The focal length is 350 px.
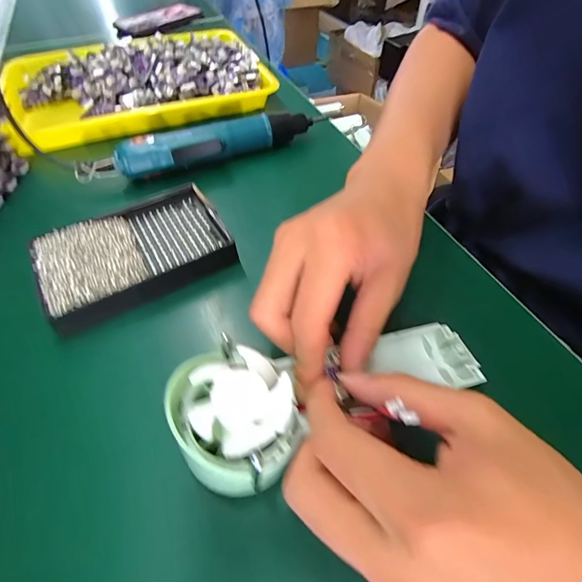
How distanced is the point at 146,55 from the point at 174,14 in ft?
1.126

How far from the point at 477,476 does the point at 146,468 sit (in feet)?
2.019

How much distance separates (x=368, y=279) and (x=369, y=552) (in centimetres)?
12.3

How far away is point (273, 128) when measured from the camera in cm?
38.0

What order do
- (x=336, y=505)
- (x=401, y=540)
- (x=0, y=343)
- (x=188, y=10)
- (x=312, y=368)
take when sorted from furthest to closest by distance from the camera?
(x=188, y=10), (x=0, y=343), (x=312, y=368), (x=336, y=505), (x=401, y=540)

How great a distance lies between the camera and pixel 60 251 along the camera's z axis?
0.257 metres

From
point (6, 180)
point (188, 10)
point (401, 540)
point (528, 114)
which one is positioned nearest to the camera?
point (401, 540)

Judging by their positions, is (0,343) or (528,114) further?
(0,343)

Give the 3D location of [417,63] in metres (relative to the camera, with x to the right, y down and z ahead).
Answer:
(0.112, -0.202, 0.307)

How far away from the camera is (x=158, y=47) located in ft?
1.505

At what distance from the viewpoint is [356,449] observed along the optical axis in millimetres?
129

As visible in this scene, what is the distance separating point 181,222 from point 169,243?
0.026 m

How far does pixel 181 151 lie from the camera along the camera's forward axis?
33.5 cm

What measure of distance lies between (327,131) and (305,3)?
4.705ft

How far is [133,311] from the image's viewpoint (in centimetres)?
25.7

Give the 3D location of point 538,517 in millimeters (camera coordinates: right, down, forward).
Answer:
(77, 71, 108)

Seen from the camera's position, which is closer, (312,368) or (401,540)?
(401,540)

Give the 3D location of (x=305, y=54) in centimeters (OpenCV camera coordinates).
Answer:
(7.3, -121.2, 177.3)

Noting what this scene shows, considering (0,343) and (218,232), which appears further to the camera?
(0,343)

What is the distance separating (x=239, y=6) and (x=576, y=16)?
0.991 m

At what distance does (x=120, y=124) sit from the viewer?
392mm

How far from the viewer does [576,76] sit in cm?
21.5

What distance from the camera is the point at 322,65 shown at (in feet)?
7.099
